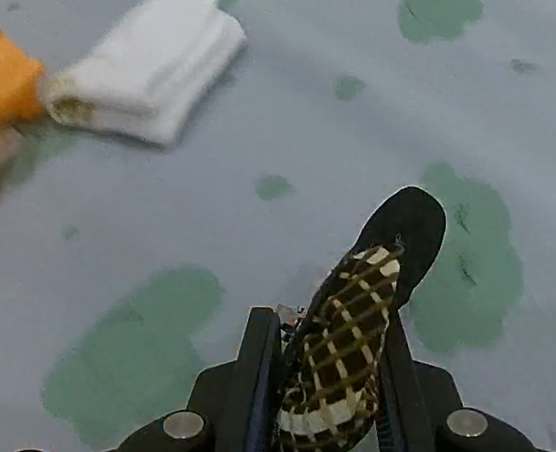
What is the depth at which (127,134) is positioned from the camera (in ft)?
0.668

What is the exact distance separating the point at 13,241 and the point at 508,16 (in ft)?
0.827

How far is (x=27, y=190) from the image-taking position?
198 mm

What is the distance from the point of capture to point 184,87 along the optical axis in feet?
0.668

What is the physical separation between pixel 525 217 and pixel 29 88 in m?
0.204

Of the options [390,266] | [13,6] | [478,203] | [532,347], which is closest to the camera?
[390,266]

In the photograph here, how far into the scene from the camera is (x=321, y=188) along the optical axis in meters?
0.185

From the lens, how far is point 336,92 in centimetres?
21.4

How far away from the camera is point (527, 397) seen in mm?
132

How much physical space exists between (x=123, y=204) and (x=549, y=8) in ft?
0.771

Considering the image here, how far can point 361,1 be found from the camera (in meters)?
0.254

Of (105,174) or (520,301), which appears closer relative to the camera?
(520,301)

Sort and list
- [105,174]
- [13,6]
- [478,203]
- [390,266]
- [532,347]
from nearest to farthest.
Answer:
[390,266], [532,347], [478,203], [105,174], [13,6]

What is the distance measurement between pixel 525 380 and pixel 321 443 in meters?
0.081

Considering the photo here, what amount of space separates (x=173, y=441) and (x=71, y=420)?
8.3cm

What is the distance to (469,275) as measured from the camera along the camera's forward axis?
15.9cm

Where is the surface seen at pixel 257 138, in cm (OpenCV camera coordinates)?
(-0.8, -3.3, 20.3)

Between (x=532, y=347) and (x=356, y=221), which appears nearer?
(x=532, y=347)

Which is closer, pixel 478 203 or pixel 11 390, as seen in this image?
pixel 11 390

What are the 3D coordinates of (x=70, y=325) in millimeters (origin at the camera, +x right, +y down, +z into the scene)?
(-67, 32, 161)

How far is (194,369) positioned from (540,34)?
22.2cm

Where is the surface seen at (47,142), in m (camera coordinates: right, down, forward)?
(-0.101, -0.034, 0.213)

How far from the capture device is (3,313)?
16.5cm
